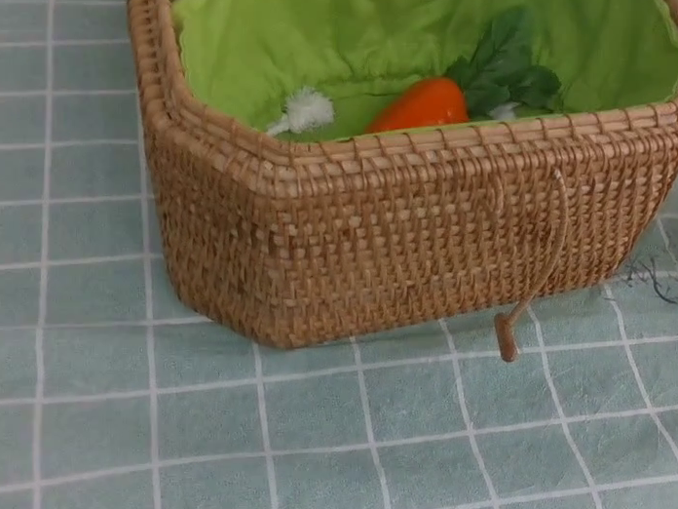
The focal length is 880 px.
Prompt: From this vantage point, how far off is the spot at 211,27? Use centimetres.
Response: It's roughly 40.7 centimetres from the lens.

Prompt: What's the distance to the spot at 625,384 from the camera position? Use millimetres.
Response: 437 millimetres or so.

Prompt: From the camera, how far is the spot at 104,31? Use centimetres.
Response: Somewhere near 55.0 centimetres.

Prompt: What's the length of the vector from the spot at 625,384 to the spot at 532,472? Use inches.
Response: roughly 3.0 inches

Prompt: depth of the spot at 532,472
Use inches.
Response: Close to 15.8 inches.

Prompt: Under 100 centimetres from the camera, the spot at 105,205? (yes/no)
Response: Yes

